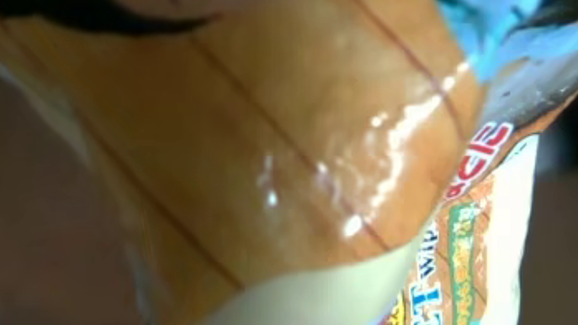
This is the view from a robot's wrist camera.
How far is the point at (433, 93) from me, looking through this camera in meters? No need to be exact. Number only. 0.07
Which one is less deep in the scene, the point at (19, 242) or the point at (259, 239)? point at (259, 239)
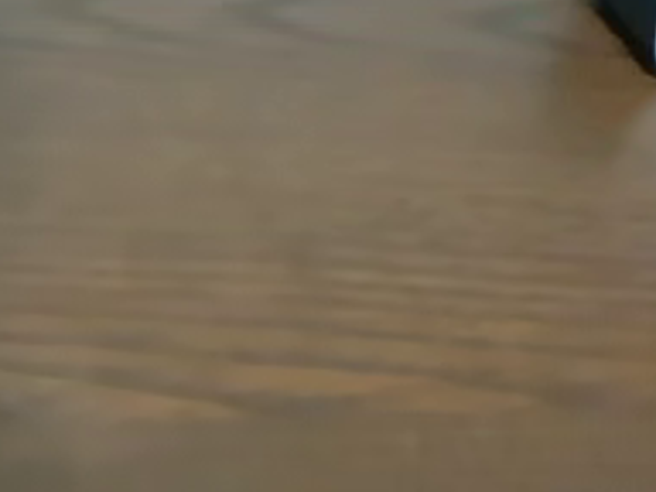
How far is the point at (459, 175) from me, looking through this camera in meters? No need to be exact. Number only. 0.42
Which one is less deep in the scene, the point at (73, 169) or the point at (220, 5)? point at (73, 169)
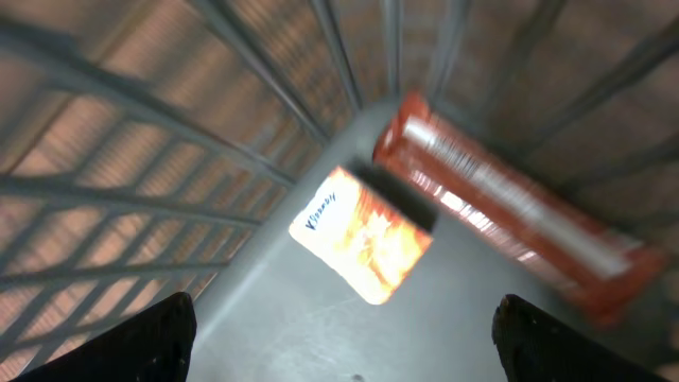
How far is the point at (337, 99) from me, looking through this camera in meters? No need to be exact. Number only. 0.20
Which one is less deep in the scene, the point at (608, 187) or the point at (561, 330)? point at (561, 330)
